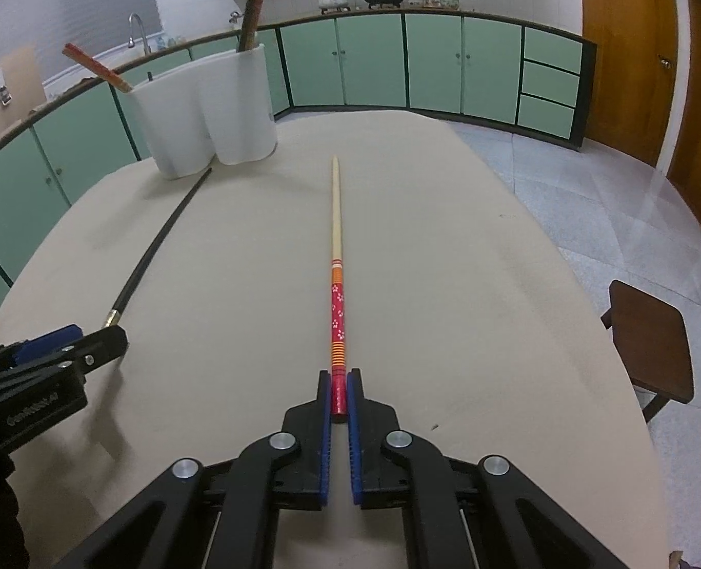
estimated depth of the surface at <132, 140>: 44.8in
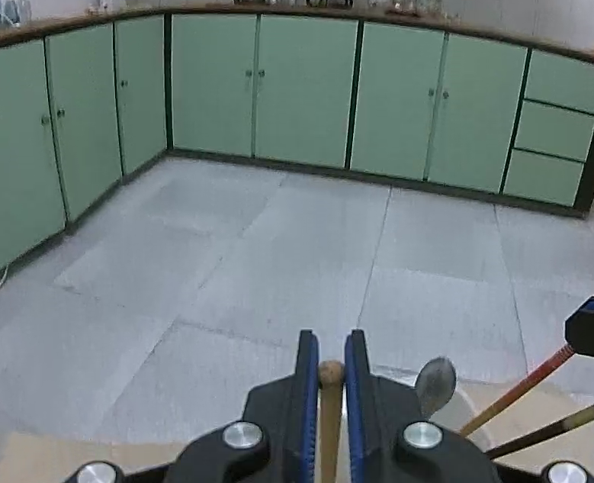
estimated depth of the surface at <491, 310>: 53.8in
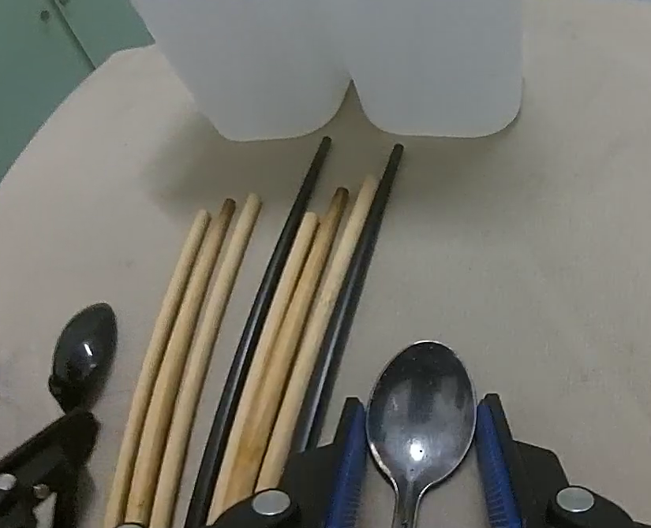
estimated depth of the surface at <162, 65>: 12.4in
